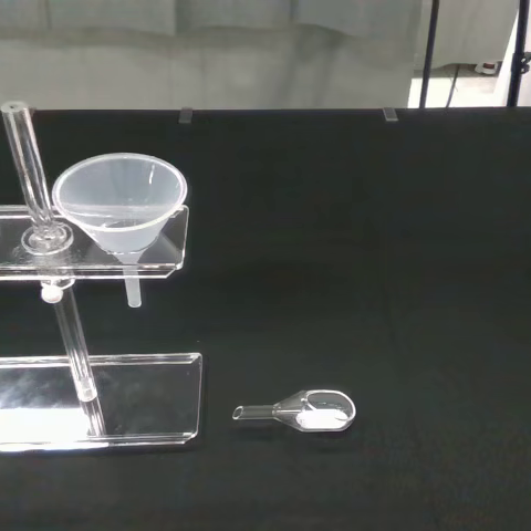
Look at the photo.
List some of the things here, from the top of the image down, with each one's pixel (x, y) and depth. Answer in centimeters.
clear plastic funnel: [123, 201]; 49.4 cm
clear glass scoop: [318, 409]; 59.1 cm

